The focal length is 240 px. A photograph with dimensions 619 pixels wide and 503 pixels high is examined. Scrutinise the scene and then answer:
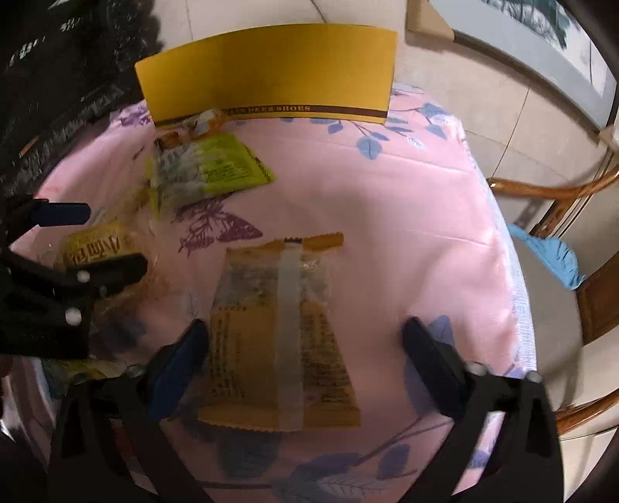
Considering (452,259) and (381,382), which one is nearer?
(381,382)

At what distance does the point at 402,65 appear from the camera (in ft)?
1.142

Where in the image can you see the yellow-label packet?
[97, 248]

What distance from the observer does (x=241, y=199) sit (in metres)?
0.168

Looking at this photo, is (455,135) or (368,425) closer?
(368,425)

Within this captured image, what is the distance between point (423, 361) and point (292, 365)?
0.181 feet

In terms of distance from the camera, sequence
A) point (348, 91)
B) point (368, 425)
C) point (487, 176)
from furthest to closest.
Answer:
point (487, 176) → point (348, 91) → point (368, 425)

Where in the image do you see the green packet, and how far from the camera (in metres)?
[209, 170], 0.163 metres

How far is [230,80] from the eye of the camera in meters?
0.212

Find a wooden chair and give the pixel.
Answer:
(561,194)

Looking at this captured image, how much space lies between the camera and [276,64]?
195 millimetres

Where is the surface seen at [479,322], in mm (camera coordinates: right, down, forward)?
(100, 40, 106)

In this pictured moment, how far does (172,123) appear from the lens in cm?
26.2

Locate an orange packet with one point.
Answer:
(279, 329)

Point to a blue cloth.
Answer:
[549,255]

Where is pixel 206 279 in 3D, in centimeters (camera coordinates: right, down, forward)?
(-5.9, 1.6, 13.1)

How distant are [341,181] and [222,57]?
203 mm

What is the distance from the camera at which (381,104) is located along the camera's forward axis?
0.223 m

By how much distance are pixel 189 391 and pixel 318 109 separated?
0.941 ft

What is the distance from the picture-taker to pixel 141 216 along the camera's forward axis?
165mm

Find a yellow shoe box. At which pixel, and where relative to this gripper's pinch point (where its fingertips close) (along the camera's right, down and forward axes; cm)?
(271, 77), offset (-4.1, -23.1, 8.1)

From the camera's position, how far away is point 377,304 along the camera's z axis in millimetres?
120

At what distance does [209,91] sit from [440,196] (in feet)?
0.913
